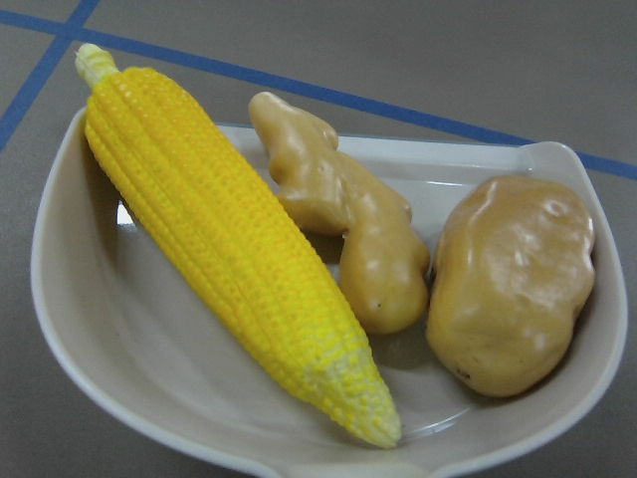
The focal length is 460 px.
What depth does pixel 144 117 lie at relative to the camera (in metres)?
0.18

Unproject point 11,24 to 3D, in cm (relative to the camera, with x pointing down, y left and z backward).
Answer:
(-12.5, 17.7, -26.4)

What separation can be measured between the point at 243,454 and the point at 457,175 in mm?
171

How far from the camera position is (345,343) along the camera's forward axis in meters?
0.16

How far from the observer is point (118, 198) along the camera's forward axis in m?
0.22

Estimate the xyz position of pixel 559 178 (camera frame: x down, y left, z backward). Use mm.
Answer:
(-34, -128, -247)

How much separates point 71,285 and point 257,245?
7.4 centimetres

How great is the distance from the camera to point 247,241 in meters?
0.17

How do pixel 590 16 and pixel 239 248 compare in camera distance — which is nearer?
pixel 239 248

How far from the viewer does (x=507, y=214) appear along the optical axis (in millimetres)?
178

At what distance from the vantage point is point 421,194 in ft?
0.78

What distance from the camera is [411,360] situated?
0.20 metres

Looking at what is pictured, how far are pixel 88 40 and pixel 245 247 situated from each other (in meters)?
0.18

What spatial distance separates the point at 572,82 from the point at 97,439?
319mm

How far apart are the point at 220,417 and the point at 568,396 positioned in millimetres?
130

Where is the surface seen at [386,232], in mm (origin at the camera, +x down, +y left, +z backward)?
(-4, -28, -189)

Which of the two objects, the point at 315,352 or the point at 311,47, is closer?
the point at 315,352

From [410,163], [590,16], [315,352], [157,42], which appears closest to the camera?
[315,352]

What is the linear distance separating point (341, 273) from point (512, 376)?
0.242 ft

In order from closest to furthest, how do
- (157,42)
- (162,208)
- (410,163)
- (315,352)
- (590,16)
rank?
(315,352) < (162,208) < (410,163) < (157,42) < (590,16)

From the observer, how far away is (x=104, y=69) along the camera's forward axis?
0.658 feet

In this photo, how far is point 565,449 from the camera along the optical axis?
0.19m

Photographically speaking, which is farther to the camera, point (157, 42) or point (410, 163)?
point (157, 42)
